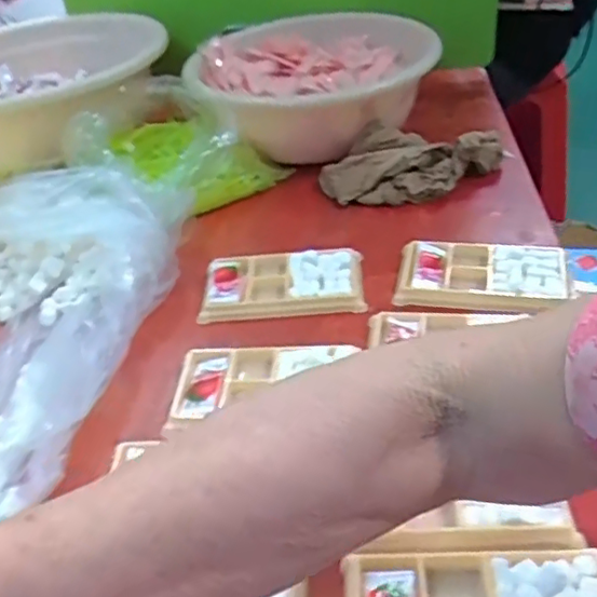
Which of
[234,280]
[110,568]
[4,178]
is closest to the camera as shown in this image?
[110,568]

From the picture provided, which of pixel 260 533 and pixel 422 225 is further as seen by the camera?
pixel 422 225

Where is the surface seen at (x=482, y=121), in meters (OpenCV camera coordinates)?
(0.224, -0.216, 0.786)

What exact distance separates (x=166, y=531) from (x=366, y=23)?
0.717m

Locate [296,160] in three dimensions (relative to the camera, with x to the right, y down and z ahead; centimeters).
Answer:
(-0.2, -14.7, 68.6)

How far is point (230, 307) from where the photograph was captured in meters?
0.530

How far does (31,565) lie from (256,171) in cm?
54.4

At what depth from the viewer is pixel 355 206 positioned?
64.1 cm

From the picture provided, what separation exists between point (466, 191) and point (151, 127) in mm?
357

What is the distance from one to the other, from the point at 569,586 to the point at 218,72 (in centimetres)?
65.1

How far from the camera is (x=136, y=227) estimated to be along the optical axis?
54.3cm

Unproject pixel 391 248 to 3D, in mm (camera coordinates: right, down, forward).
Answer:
(86, -46, 597)

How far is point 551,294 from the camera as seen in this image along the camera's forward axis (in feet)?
1.630

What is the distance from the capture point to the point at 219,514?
8.15 inches

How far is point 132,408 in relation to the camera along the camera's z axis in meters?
0.468

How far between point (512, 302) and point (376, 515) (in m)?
0.301

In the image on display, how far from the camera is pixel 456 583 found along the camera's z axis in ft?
1.135

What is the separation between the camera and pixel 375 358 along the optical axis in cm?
25.0

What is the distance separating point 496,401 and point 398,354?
0.133 feet

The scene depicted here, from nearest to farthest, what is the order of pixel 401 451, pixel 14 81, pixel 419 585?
pixel 401 451, pixel 419 585, pixel 14 81

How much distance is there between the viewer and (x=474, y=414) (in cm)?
23.2

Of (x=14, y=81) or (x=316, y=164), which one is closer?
(x=316, y=164)

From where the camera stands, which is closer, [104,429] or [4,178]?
[104,429]
